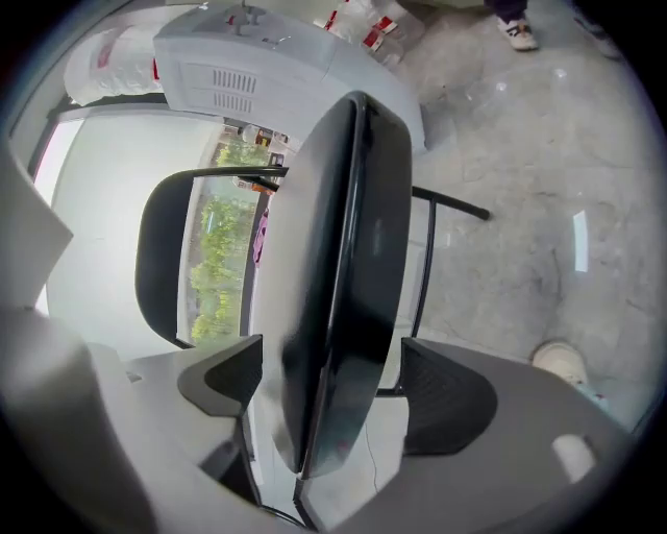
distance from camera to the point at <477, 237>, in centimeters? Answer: Approx. 30.0 cm.
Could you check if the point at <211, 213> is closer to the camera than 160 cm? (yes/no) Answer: Yes.
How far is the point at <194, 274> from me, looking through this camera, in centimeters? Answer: Approx. 65.8 cm.
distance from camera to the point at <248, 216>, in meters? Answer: Approx. 0.784 m.
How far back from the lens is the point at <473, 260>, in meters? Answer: Approx. 0.307 m.
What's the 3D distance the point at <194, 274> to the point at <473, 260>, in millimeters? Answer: Approx. 1121 mm.
